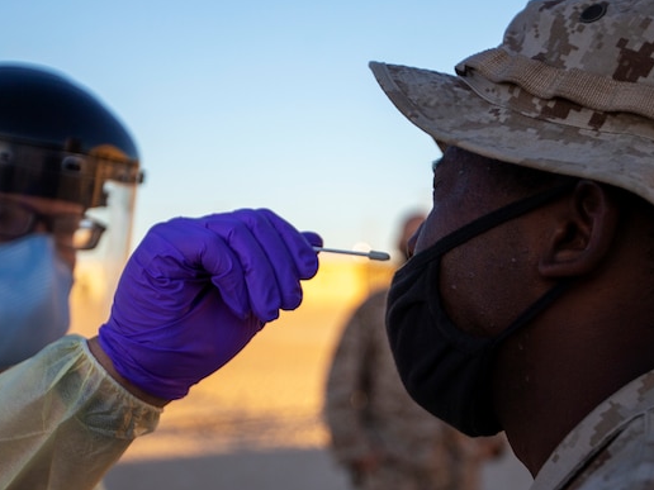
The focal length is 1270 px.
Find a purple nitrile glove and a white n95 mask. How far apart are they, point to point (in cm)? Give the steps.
Purple nitrile glove: at (204, 294), depth: about 79.9 cm
White n95 mask: at (1, 301), depth: about 98.9 cm
Gap in the image plane: about 17.7 cm
Depth gap = 98.9 - 79.9 = 19.0 cm
Straight-line distance = sqrt(gap in the image plane^2 + depth gap^2) = sqrt(17.7^2 + 19.0^2) = 26.0 cm
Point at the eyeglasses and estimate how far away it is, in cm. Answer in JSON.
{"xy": [31, 222], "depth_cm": 103.8}
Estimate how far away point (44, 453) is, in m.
0.774
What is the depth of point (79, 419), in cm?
77.4
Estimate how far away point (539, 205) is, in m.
0.716
